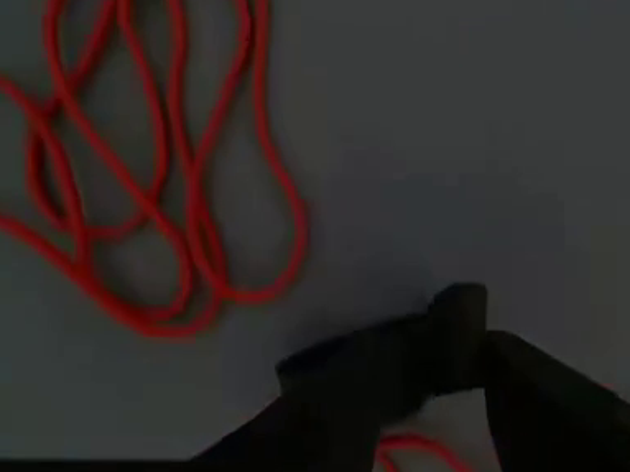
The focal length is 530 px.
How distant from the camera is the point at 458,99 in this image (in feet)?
0.381

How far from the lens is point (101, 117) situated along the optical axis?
12.6 cm

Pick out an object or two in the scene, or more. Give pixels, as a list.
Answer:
- red band (413,446)

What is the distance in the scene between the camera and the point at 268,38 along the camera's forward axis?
11.9 cm

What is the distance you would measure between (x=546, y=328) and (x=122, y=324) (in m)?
0.101

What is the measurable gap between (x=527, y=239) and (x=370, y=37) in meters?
0.057

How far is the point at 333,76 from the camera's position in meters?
0.119

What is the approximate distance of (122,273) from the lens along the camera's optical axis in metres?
0.130

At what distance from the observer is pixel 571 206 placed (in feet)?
0.382

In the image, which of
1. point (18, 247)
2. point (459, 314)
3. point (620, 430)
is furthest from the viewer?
point (18, 247)

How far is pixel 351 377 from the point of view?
8.0 cm

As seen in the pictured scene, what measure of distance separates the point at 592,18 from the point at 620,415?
87mm

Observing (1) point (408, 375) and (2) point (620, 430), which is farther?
(1) point (408, 375)

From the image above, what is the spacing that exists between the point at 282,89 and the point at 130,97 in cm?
3.3

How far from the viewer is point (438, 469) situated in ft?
0.422

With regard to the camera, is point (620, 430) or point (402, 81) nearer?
point (620, 430)

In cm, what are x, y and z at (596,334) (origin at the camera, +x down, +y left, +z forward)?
(2.4, -6.7, 12.0)

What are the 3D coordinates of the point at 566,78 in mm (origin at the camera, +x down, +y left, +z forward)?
(-35, -55, 113)
